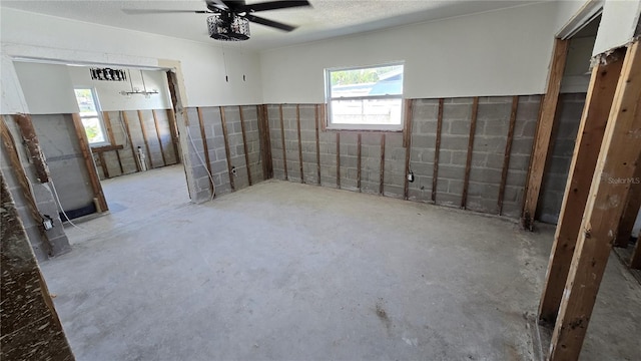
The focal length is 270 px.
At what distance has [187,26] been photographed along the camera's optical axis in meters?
3.38

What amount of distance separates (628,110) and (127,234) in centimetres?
466

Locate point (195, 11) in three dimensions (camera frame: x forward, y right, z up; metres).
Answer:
(2.57, -1.19, 1.61)

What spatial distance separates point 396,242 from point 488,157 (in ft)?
5.82

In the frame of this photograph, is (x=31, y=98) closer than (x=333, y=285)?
No

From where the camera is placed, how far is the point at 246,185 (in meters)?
5.40

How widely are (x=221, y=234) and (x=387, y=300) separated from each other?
7.28 feet

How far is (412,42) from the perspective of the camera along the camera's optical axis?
3738mm

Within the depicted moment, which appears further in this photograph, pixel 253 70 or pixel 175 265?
pixel 253 70

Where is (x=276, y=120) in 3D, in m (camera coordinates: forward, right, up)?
(5.40, -0.87, 1.19)

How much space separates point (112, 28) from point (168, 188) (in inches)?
124

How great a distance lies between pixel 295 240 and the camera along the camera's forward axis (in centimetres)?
325

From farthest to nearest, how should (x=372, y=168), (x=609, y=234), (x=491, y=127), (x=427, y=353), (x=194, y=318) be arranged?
(x=372, y=168)
(x=491, y=127)
(x=194, y=318)
(x=427, y=353)
(x=609, y=234)

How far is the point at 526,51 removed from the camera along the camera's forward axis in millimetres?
3107

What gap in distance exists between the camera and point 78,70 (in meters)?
6.07

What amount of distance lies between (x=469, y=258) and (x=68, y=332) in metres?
3.49

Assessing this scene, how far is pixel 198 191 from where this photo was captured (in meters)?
4.55

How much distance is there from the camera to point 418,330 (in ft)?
6.36

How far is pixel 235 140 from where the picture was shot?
505 centimetres

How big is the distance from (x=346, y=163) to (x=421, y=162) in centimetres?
130

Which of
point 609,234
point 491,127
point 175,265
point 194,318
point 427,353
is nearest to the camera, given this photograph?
point 609,234

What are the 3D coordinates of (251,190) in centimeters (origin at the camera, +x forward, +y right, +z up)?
(522, -133, -18)

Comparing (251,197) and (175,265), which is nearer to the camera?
(175,265)
